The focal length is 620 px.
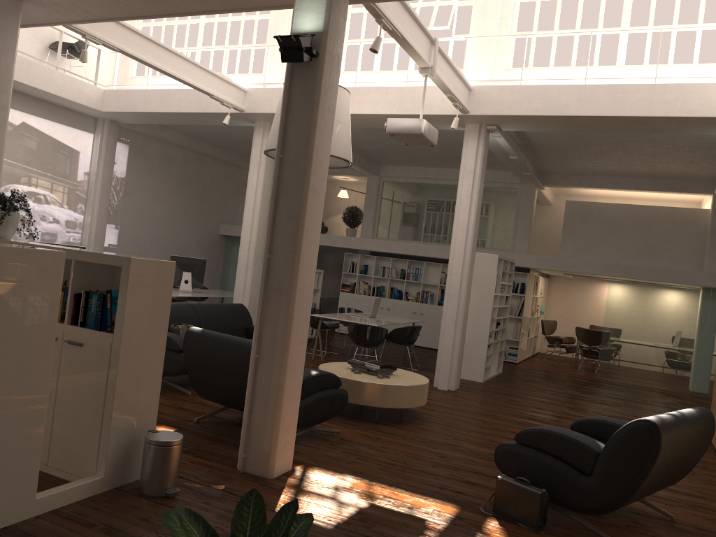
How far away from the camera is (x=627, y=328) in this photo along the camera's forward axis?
15757mm

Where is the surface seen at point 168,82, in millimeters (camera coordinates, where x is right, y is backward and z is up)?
(-4647, -15178, 4561)

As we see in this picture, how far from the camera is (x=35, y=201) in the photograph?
14.3m

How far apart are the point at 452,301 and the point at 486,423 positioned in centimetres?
292

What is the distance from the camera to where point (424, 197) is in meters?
18.8

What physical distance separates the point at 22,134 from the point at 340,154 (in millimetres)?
8649

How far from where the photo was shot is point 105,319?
5165 millimetres

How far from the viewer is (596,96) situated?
10.1 metres

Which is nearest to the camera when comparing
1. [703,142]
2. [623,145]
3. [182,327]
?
[182,327]

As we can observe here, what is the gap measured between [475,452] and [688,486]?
2.45 metres

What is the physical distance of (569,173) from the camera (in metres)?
16.9

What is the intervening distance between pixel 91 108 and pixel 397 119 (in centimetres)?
904

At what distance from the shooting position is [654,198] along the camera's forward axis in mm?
19288

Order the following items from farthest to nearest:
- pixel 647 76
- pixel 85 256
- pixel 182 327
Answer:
pixel 647 76
pixel 182 327
pixel 85 256

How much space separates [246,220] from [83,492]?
9149mm

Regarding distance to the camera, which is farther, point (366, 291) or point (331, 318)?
point (366, 291)

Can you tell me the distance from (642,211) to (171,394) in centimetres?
1347

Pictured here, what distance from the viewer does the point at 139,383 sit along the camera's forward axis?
17.3 feet

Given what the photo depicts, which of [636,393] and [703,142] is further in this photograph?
[636,393]

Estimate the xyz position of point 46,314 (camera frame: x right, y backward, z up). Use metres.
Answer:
(-2.19, -4.35, -0.32)

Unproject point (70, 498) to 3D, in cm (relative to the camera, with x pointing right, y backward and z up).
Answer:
(-219, -473, -175)

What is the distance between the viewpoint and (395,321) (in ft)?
46.5
